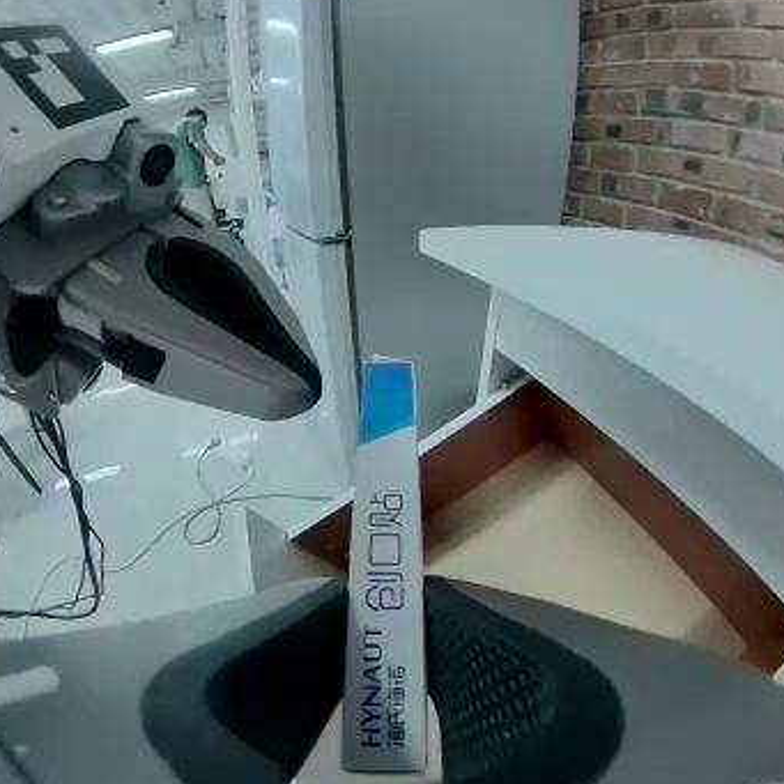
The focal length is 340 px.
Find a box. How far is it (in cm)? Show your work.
Location: (380, 594)
Edges: (350, 565), (421, 568)
Size in pixels = sqrt((421 - 350)^2 + (568 - 565)^2) = 71 px
Actual size: about 2.3 cm
Depth = focal length * actual size / size in pixels = 340 * 2.3 / 71 = 11.0 cm
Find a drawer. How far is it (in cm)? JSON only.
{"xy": [578, 516], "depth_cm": 30.1}
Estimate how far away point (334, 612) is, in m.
0.093
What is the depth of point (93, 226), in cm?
9.6
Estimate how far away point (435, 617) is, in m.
0.095
